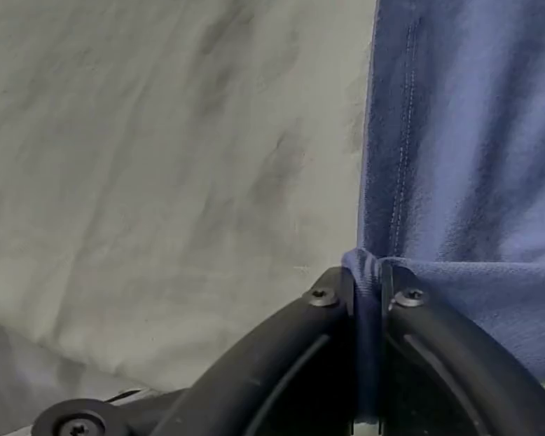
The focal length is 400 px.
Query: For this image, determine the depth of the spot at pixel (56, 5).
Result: Roughly 18.0 centimeters
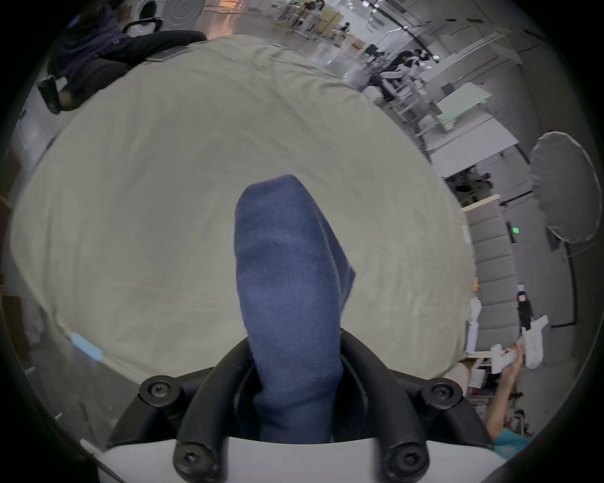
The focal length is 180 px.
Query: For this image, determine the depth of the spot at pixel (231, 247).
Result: Roughly 20.6 centimeters
